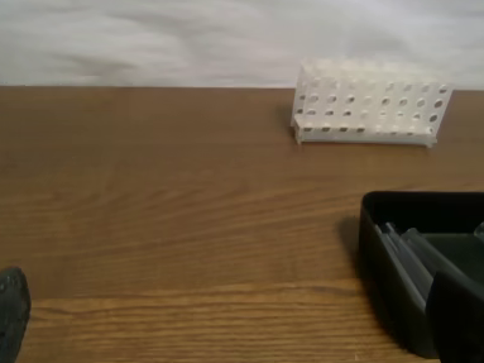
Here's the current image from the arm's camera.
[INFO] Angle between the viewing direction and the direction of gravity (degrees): 54 deg
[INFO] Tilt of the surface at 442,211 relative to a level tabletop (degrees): 82 deg
